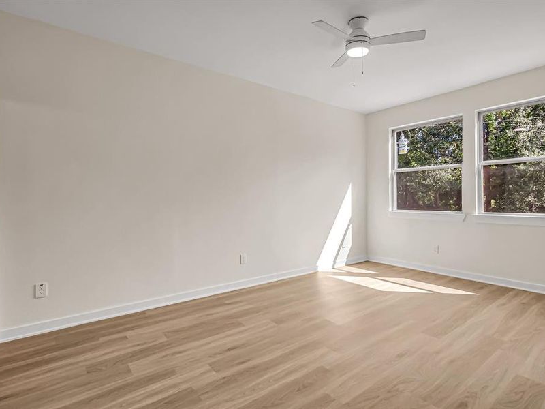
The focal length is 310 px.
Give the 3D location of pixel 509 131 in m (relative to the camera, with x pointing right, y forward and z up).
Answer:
(2.95, 3.77, 0.90)

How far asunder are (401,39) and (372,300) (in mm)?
2522

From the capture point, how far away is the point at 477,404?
5.34 ft

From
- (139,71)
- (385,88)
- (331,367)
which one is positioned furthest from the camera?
(385,88)

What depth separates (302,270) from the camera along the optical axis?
4433mm

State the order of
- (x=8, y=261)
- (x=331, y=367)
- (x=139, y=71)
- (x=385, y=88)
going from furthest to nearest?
(x=385, y=88) → (x=139, y=71) → (x=8, y=261) → (x=331, y=367)

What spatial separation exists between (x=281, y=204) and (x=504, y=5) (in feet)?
9.62

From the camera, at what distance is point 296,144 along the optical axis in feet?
14.3

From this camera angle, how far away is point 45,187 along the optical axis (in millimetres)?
2611

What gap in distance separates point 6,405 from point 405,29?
12.6 feet

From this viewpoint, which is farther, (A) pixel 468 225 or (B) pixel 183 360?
(A) pixel 468 225

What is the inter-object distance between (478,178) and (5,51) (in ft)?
16.9

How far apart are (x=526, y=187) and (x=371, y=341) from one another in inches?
114

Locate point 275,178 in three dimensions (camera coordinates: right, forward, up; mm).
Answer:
(45, 4129, 343)

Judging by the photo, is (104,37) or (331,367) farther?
(104,37)

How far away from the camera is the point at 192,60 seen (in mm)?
3290

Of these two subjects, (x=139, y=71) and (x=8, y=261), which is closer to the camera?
(x=8, y=261)

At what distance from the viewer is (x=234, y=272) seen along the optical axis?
3.75m

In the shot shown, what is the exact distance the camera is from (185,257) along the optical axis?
336cm

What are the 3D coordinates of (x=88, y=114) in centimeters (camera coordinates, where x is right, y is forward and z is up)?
(-165, 281, 81)

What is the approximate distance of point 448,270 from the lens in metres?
4.30

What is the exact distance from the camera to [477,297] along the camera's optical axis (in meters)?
3.34

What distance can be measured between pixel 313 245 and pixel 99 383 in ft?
10.5
